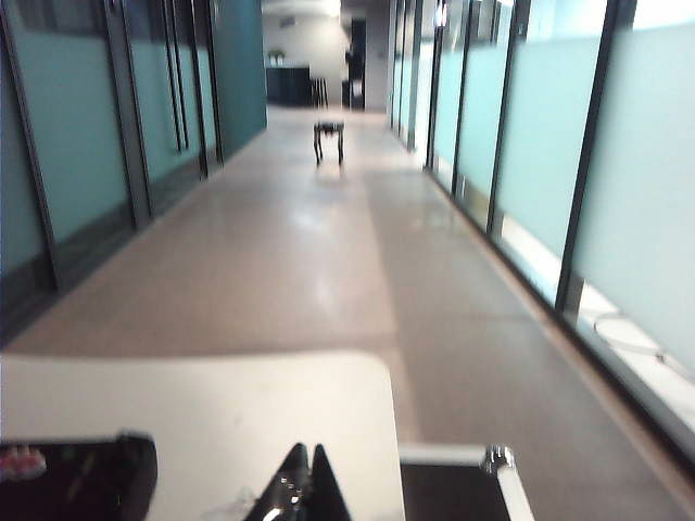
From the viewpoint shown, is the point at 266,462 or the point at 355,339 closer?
the point at 266,462

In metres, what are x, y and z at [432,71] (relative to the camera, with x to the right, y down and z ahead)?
(0.691, -1.648, 4.343)

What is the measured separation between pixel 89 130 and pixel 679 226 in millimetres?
2509

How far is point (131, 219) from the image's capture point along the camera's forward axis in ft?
9.77

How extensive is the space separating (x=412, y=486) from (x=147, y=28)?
320.5 centimetres

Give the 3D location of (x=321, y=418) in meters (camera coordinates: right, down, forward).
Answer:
(-0.032, 0.162, 0.501)

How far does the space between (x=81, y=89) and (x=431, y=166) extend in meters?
3.12

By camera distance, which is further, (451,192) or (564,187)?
(451,192)

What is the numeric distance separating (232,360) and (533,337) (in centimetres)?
170.5

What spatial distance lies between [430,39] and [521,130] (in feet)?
7.89

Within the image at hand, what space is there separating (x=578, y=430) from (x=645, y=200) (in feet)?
2.42

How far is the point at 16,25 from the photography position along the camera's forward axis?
1.85 m

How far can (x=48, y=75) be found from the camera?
207.4cm

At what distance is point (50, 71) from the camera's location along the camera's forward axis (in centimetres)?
208.9

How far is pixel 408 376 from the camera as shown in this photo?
1.76 meters

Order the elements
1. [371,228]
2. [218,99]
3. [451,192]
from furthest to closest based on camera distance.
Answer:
1. [218,99]
2. [451,192]
3. [371,228]

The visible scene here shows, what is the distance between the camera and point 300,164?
5147 mm

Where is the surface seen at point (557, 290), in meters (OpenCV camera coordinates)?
(0.868, 0.134, 2.110)

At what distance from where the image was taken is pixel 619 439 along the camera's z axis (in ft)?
4.87

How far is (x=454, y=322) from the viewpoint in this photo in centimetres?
213.3

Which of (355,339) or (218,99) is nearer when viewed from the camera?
(355,339)

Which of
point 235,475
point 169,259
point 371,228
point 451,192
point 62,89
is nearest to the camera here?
point 235,475

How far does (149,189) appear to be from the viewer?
3.19 m
